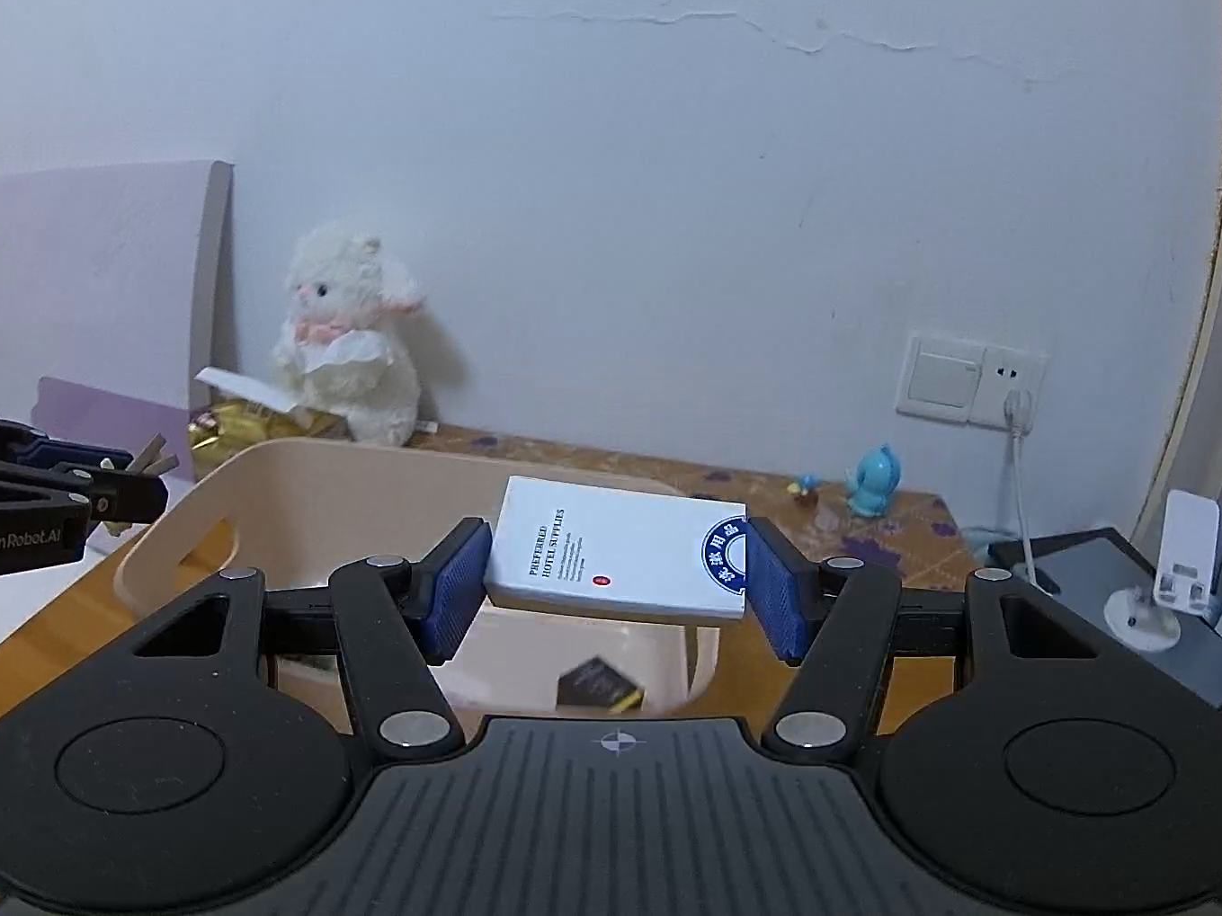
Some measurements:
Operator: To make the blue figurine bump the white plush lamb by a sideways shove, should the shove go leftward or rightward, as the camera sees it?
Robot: leftward
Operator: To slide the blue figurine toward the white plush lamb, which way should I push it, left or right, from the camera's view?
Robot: left
